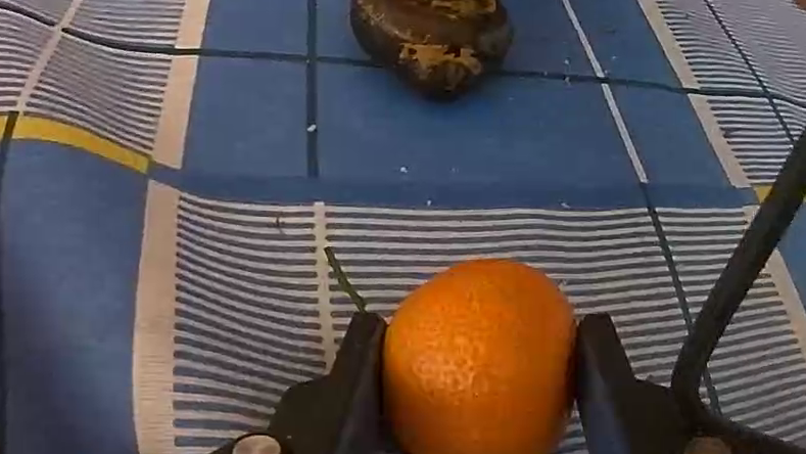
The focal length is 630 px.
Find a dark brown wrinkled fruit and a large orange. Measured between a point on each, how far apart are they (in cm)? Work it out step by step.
Dark brown wrinkled fruit: pixel (423, 18), depth ≈ 16.8 cm
Large orange: pixel (480, 347), depth ≈ 9.9 cm
Gap in the image plane ≈ 7.1 cm
Depth gap = 16.8 − 9.9 = 6.9 cm
Straight-line distance = √(gap in the image plane² + depth gap²) = √(7.1² + 6.9²) = 9.9 cm
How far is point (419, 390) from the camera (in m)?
0.10
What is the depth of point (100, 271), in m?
0.10
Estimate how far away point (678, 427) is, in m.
0.08
